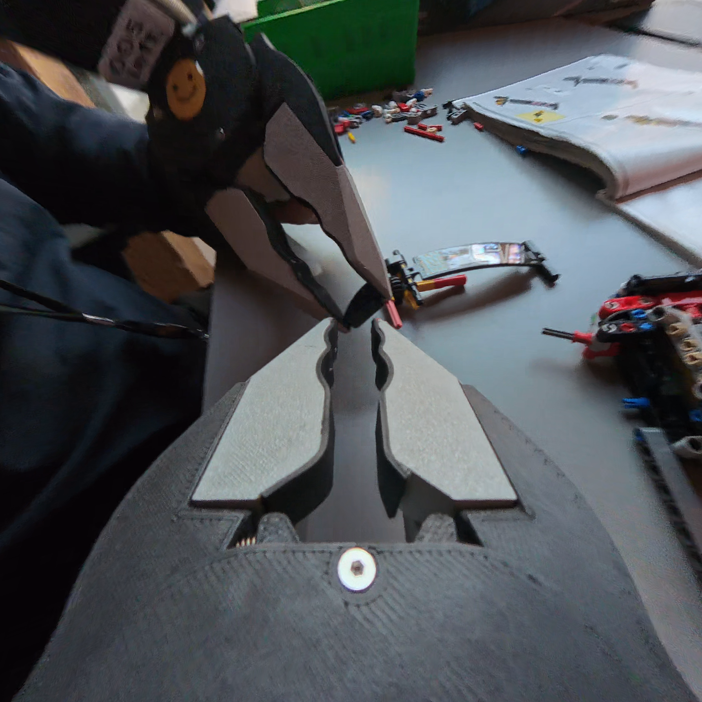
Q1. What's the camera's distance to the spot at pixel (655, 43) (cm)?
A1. 39.0 centimeters

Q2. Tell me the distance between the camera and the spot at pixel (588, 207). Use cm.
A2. 24.7 centimeters

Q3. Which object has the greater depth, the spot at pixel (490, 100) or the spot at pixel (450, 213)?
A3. The spot at pixel (490, 100)

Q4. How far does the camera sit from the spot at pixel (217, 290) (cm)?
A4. 28.2 centimeters

